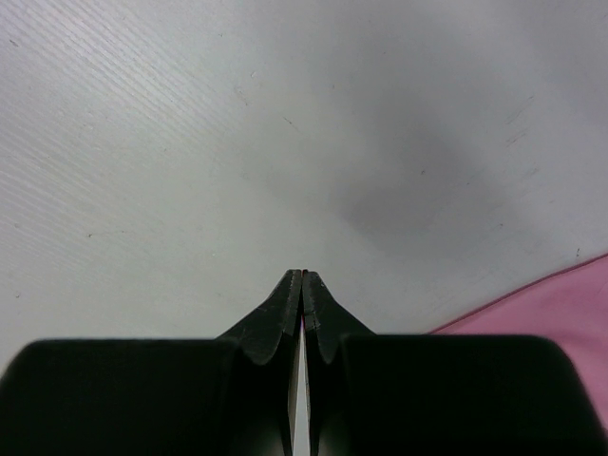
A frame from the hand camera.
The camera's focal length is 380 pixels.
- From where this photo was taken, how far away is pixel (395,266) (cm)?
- 20.9 centimetres
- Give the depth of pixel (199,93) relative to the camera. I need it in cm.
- 15.7 centimetres
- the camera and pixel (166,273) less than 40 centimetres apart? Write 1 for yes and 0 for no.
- 1
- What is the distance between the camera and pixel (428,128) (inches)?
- 6.6 inches
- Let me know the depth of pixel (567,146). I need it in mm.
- 172 millimetres
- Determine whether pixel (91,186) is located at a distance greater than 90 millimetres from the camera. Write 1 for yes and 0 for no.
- 1
